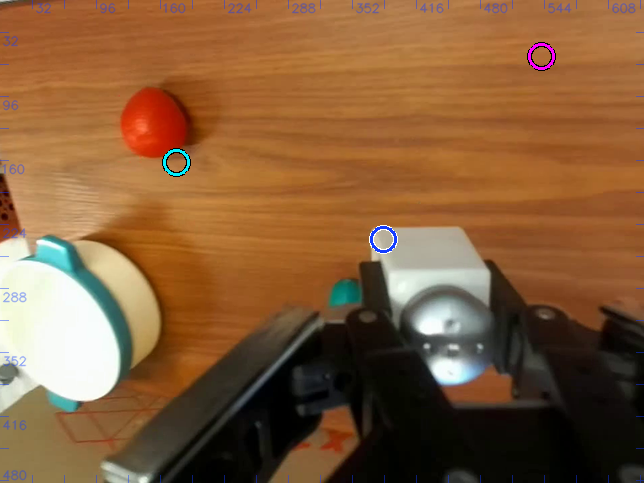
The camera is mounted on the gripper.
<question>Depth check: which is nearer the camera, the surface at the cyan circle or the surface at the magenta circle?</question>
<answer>The surface at the magenta circle</answer>
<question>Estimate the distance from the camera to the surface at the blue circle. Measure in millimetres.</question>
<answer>Approx. 172 millimeters</answer>
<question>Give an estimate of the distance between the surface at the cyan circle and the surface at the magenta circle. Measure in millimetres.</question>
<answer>Approx. 260 millimeters</answer>
